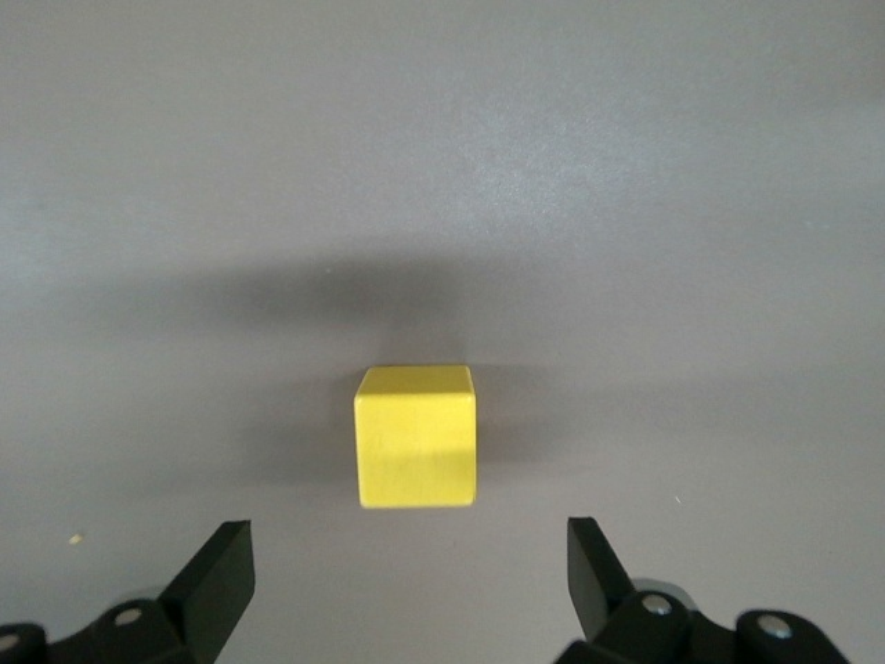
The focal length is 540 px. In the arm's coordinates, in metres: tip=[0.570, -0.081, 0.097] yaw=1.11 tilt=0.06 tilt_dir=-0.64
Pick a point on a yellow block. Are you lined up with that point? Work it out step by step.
Yellow block: pixel (412, 411)
Going straight down, the gripper lands at: (419, 459)
Gap right in the picture ≈ -0.002 m
Gap up in the picture ≈ 0.020 m
Picture right, in the arm's axes = (cos(yaw), sin(yaw)) = (cos(1.11), sin(1.11)) = (0.445, 0.896)
Picture up, in the arm's axes = (-sin(yaw), cos(yaw)) = (-0.896, 0.445)
Move = gap right * picture right + gap up * picture up = -0.002 * (0.445, 0.896) + 0.020 * (-0.896, 0.445) = (-0.019, 0.007) m
New position = tip + move = (0.570, -0.081) + (-0.019, 0.007) = (0.551, -0.074) m
Length of the move = sqrt((-0.019)^2 + 0.007^2) = 0.02025 m
Lined up (within 0.02 m)? 0.02025 >= 0.02, so no
